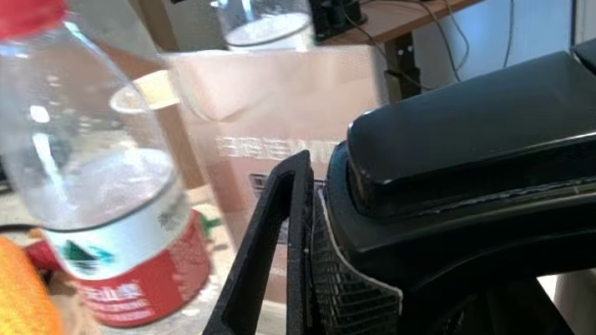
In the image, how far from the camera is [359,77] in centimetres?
20.6

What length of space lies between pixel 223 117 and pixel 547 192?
0.635 ft

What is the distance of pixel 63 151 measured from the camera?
0.209 m

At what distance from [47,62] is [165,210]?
73mm

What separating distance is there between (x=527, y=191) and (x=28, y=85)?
0.188 m

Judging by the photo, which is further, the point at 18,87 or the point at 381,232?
the point at 18,87

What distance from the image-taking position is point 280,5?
1.220ft

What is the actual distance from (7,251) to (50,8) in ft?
0.715

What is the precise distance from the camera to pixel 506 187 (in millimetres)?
72

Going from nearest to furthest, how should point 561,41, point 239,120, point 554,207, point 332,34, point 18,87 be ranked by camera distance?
point 554,207 < point 18,87 < point 239,120 < point 332,34 < point 561,41

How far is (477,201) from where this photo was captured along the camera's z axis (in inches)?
2.85

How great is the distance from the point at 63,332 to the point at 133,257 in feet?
0.473

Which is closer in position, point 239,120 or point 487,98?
point 487,98

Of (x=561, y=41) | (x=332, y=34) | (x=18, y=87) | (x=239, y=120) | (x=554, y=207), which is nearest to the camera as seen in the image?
(x=554, y=207)

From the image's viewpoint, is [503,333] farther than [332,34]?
No

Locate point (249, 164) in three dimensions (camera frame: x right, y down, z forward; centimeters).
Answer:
(-2.2, -0.1, 25.8)

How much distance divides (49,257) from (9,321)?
0.236ft

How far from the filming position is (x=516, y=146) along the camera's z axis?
7.1cm

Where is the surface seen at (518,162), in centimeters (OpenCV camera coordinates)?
(2.9, -0.1, 7.0)

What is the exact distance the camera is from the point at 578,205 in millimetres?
67

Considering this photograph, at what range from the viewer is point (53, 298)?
36.2cm

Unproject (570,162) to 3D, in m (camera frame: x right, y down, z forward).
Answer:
(0.036, -0.001, 0.070)

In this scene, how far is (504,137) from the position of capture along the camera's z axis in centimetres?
7.3
